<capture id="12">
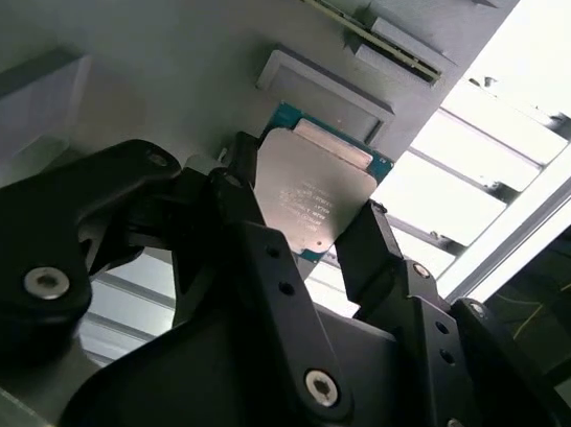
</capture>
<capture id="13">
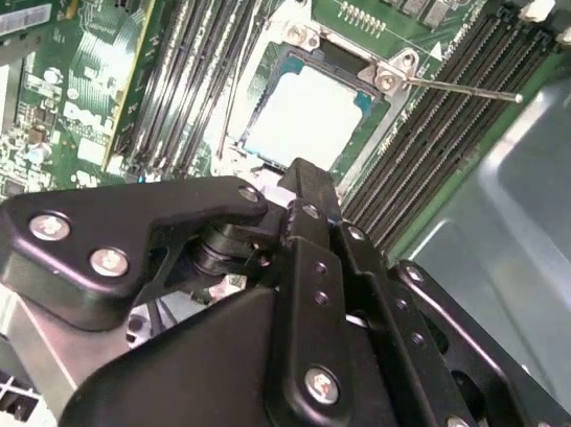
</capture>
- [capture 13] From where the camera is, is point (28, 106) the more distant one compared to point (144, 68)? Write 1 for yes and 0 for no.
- 1
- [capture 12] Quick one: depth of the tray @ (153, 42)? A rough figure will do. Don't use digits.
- seventeen centimetres
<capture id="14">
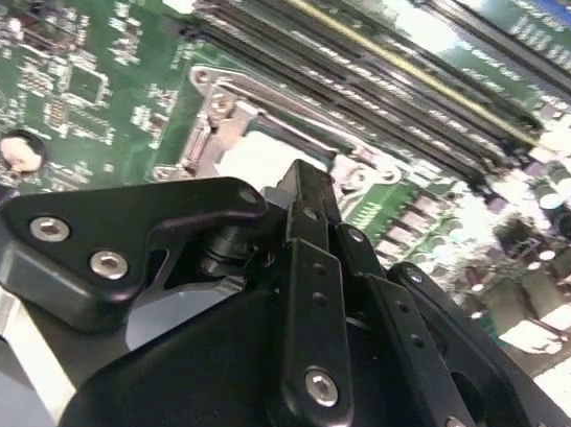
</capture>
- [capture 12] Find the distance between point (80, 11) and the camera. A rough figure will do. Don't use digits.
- sixteen centimetres
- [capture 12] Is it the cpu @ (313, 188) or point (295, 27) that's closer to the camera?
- the cpu @ (313, 188)
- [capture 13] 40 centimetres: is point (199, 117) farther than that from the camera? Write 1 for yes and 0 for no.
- 0
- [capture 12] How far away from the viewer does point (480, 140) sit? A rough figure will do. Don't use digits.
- twenty centimetres
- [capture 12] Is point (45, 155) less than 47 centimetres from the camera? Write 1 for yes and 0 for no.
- 1
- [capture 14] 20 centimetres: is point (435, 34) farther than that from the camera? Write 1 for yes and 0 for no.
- 0
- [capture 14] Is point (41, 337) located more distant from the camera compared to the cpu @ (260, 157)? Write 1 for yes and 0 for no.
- 0
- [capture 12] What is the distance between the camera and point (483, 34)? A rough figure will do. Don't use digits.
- sixteen centimetres
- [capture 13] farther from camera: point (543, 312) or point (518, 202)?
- point (518, 202)
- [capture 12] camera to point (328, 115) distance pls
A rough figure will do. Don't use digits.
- seventeen centimetres
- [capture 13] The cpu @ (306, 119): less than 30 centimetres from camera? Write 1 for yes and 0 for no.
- 1
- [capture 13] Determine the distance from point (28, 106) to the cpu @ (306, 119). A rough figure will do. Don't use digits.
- fourteen centimetres
